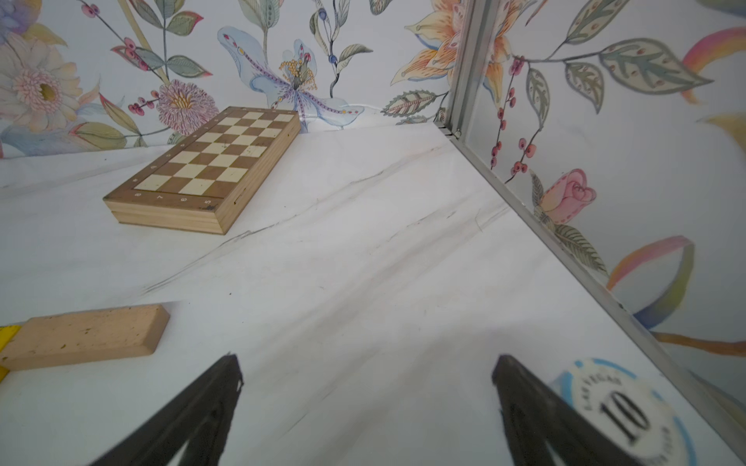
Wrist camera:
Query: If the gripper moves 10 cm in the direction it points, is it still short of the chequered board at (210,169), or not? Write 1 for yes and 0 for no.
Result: 1
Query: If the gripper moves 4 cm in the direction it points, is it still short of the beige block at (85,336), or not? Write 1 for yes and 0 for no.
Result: 1
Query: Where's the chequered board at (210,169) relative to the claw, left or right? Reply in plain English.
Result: Horizontally, the chequered board at (210,169) is offset from the gripper to the left.
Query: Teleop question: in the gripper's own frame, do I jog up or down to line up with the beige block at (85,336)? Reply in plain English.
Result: For pointing at the beige block at (85,336), the required vertical shift in the gripper's frame is down.
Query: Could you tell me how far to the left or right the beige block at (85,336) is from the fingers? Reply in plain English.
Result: I need to move sideways to line up with the beige block at (85,336), and the move is 189 mm left.
